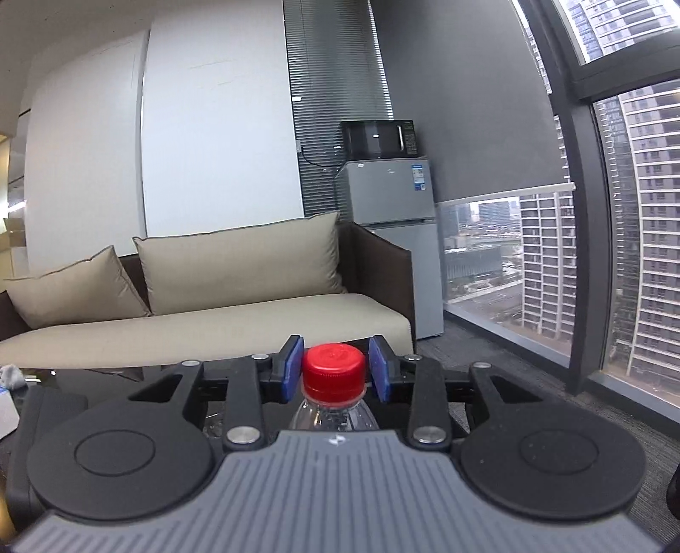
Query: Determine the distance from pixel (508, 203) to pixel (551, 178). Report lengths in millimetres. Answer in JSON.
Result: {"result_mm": 322}
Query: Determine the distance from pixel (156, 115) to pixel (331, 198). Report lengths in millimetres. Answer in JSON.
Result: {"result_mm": 1298}
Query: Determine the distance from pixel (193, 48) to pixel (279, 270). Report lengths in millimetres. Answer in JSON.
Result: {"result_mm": 1546}
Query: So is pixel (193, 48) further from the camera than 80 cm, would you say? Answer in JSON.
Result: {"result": true}
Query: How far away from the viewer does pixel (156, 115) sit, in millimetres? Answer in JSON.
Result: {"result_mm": 1489}
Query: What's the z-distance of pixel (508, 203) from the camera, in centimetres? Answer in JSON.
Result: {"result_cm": 121.2}
